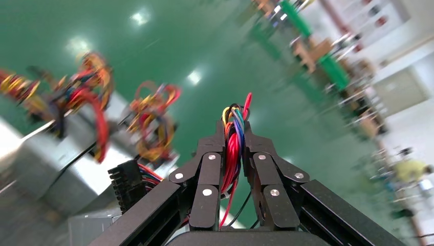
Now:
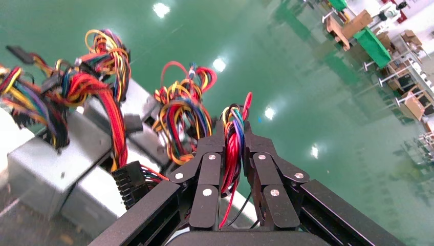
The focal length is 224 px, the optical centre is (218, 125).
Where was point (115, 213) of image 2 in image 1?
[97, 188]
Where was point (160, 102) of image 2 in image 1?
[134, 111]
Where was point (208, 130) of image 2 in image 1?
[170, 133]
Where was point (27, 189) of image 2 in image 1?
[26, 171]
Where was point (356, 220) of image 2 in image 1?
on the gripper
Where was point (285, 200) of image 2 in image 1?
on the gripper
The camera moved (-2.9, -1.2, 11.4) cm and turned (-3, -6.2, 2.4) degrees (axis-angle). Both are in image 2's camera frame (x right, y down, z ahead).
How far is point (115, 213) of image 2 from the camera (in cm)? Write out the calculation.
Match in image 1: (97, 188)
Lens distortion: small
Without the rotation = (97, 188) rotated by (3, 6.2, -2.4) degrees = (130, 177)
Parallax in y = 177 - 213 = -36 px
Pixels from centre = 177 - 125 = 52 px
Depth = (focal length * move down - pixels from centre * move ahead) / parallax = (224 * (-1.2) - 52 * 11.4) / (-36) = (-268.8 - 592.8) / (-36) = -861.6 / (-36) = 23.9 cm
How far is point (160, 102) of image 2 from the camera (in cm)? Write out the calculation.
Match in image 1: (134, 111)
Lens distortion: small
Without the rotation = (134, 111) rotated by (3, 6.2, -2.4) degrees = (160, 103)
Parallax in y = 103 - 102 = 1 px, too small to triangulate
Depth ~ 33.0 cm
